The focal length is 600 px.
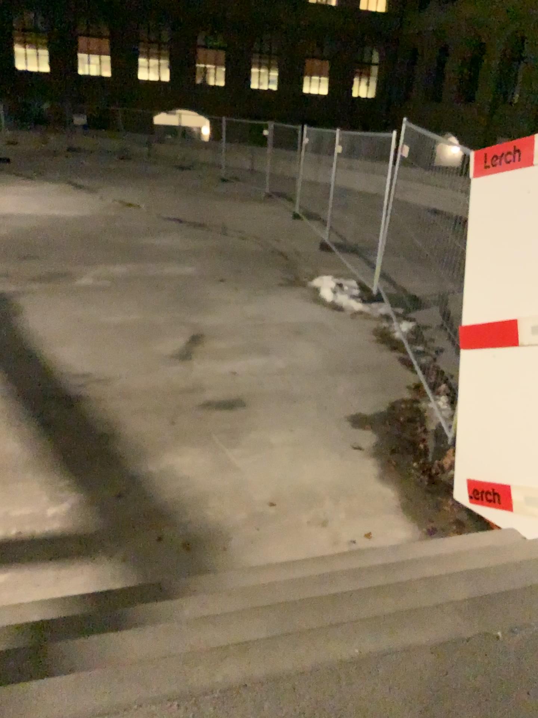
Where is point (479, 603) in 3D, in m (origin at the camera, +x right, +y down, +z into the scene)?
(0.74, 0.88, 2.11)

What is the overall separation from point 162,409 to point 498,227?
2.70 m

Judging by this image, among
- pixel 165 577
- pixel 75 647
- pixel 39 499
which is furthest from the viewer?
pixel 39 499

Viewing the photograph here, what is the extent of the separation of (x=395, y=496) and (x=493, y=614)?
1.81 meters

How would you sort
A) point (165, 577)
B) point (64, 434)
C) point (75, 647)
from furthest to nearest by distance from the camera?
point (64, 434) → point (165, 577) → point (75, 647)

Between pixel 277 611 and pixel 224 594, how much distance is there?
0.34 m

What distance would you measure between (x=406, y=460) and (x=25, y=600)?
8.44 ft

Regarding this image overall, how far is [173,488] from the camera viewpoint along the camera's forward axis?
373 cm

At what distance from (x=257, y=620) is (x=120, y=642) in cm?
48

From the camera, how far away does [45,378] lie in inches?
194

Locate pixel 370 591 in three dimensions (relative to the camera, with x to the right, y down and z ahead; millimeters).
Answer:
(406, 958, 2398)

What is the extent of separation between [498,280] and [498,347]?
14.8 inches

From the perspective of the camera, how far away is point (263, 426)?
453cm

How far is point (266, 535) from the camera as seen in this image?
3371 millimetres

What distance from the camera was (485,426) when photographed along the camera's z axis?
348 centimetres

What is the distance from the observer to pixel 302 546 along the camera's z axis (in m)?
3.27

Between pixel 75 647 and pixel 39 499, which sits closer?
pixel 75 647

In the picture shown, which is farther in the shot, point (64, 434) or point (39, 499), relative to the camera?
point (64, 434)

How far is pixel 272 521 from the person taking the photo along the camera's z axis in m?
3.50

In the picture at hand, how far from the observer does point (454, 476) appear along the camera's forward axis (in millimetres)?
3674

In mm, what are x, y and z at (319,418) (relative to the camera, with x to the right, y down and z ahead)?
(405, 525, 4734)

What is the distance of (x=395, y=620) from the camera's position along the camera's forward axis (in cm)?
204

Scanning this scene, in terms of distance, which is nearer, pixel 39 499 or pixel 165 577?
pixel 165 577
